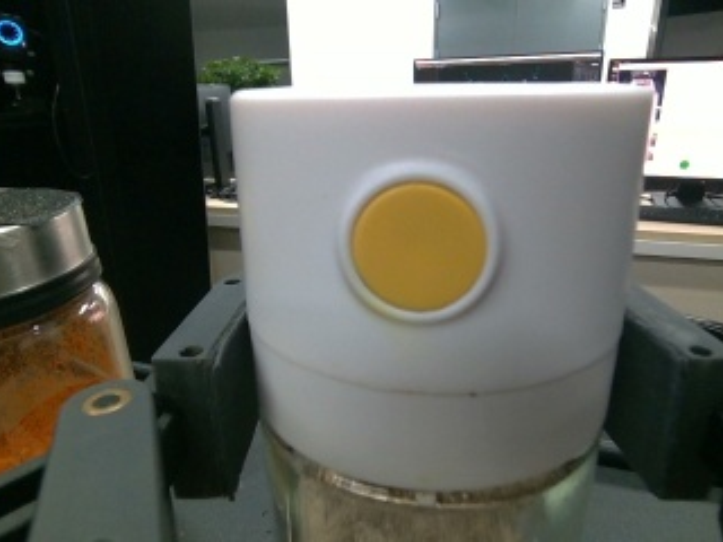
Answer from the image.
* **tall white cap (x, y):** (441,283)
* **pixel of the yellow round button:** (419,247)
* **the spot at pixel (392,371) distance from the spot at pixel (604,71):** 1.78 m
